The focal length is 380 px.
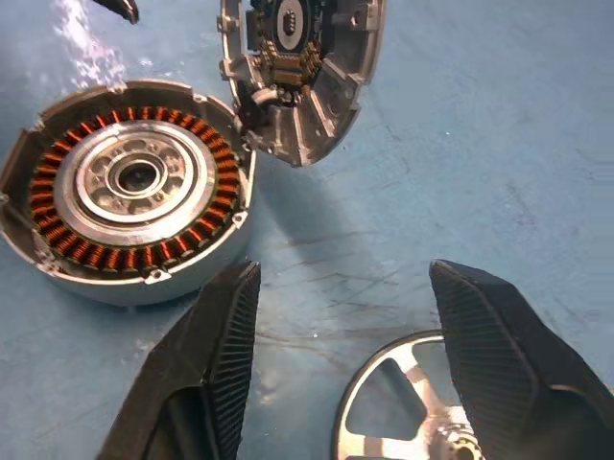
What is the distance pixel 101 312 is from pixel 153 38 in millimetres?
171

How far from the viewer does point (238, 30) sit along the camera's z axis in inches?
5.86

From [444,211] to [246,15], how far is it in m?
0.132

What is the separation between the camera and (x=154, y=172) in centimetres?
15.1

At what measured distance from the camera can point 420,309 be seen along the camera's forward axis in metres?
0.169

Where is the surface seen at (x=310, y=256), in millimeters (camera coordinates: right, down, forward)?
(2, 12, 175)

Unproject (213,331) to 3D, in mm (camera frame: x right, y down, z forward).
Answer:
(-17, 19, 69)

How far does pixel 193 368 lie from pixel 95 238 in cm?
9.4

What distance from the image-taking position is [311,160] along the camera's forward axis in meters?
0.131

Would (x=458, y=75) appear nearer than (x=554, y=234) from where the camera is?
No

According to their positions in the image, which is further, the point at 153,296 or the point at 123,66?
the point at 123,66

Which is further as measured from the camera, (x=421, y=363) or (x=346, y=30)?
(x=421, y=363)

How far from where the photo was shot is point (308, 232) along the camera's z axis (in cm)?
18.0

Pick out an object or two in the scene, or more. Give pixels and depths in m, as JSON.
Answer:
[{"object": "rotor", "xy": [383, 407], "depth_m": 0.137}]

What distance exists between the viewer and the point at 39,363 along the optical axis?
0.458 feet

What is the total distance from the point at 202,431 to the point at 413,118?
0.209 meters

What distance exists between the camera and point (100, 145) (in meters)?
0.150

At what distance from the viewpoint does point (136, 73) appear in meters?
0.211
